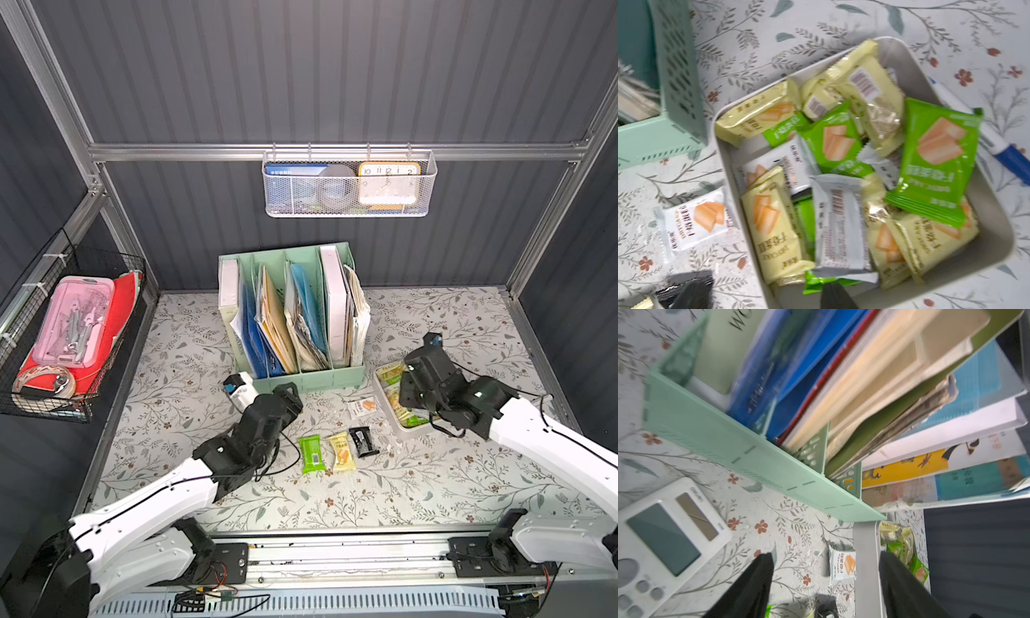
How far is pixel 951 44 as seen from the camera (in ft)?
1.022

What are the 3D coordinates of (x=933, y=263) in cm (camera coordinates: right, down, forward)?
(8.0, 7.7, 22.7)

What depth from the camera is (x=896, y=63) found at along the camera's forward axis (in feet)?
0.884

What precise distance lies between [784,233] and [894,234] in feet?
0.287

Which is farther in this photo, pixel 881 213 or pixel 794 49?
pixel 794 49

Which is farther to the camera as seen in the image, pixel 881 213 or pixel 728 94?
pixel 728 94

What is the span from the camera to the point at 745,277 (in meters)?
0.246

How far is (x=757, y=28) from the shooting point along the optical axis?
305 millimetres

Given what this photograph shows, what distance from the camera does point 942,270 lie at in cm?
22.5

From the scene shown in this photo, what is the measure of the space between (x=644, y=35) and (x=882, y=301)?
268 millimetres

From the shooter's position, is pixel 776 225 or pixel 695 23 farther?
pixel 695 23

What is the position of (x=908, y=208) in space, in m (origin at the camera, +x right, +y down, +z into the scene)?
(0.062, 0.039, 0.225)

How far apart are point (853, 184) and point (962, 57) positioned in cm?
17.8

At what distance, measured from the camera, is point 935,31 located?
0.314 metres

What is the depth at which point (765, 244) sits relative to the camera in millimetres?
221

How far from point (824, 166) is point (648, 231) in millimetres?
195

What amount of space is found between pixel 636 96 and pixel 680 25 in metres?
0.146

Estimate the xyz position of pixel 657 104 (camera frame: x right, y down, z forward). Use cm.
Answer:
(-13.1, -3.7, 18.3)

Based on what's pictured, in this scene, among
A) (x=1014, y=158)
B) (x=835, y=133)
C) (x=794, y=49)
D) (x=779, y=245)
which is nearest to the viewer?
(x=779, y=245)

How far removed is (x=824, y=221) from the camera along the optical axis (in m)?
0.210

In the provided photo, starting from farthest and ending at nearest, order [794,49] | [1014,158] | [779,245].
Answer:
[794,49], [1014,158], [779,245]

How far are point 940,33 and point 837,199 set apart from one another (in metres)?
0.212

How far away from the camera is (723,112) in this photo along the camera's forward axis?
0.222 m
